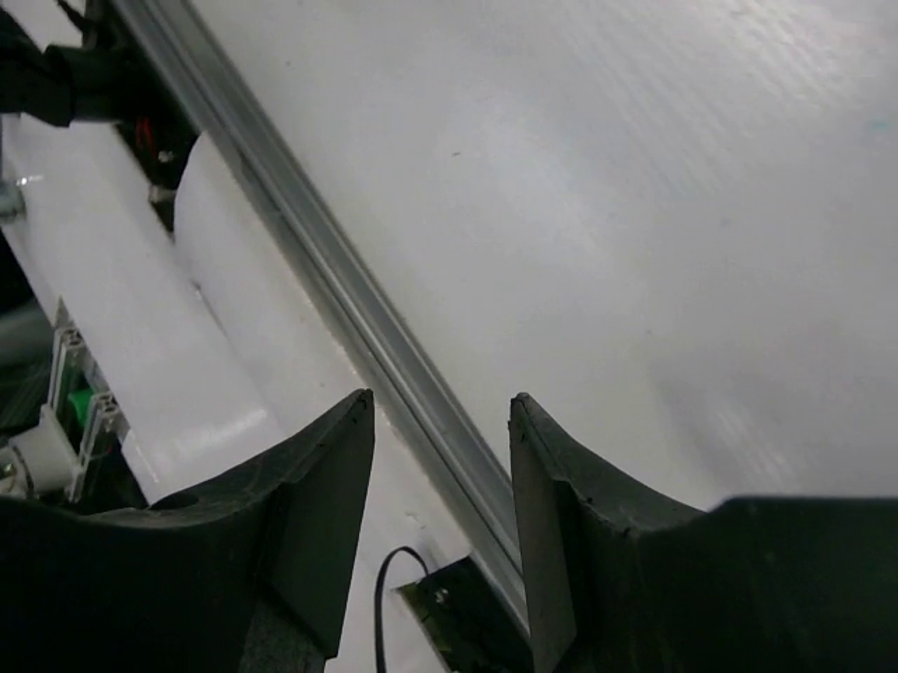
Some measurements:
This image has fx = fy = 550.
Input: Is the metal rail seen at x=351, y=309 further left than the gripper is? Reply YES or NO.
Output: YES
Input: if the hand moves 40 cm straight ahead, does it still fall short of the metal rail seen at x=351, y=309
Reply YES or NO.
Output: NO
